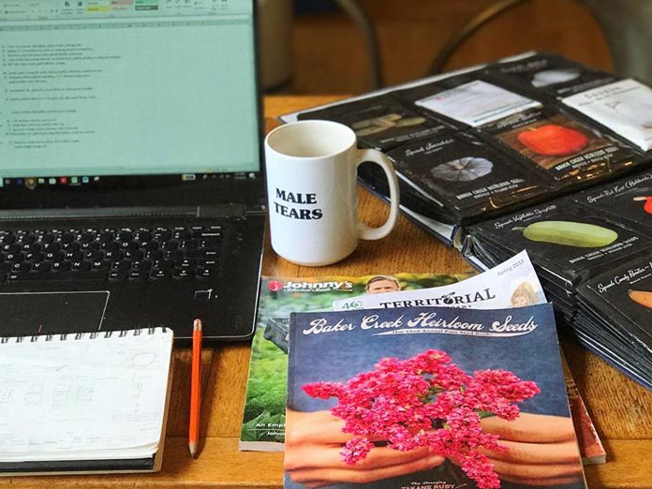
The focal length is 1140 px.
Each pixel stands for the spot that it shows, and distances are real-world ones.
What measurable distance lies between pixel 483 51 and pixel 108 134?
2380 mm

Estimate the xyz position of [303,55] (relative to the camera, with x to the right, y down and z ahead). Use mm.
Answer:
(-69, -568, 3441)

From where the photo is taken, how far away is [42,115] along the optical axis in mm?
1152

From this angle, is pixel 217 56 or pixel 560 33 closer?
pixel 217 56

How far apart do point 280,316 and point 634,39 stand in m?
0.96

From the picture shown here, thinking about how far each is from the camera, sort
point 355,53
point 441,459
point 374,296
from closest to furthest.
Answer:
point 441,459, point 374,296, point 355,53

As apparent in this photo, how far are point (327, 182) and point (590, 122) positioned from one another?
334 mm

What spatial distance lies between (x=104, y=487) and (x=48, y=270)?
1.00 ft

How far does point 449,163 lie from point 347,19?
263 centimetres

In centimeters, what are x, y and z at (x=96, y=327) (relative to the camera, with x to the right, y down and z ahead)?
(-20, 7, 100)

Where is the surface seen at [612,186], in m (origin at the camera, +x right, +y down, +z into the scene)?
(0.28, -0.06, 1.10)

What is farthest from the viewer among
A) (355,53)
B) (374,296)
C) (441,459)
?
(355,53)

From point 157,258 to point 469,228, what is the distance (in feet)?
0.97

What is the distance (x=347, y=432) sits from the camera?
0.84 meters

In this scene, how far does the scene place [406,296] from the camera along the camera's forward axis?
39.5 inches

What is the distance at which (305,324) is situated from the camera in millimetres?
970

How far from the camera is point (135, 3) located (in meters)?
1.12

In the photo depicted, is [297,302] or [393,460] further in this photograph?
[297,302]

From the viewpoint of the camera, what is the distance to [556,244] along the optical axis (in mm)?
1002

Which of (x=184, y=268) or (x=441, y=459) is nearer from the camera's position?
(x=441, y=459)

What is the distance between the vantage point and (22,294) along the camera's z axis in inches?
41.3

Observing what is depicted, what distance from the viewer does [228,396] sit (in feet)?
3.03

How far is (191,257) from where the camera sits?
109 centimetres
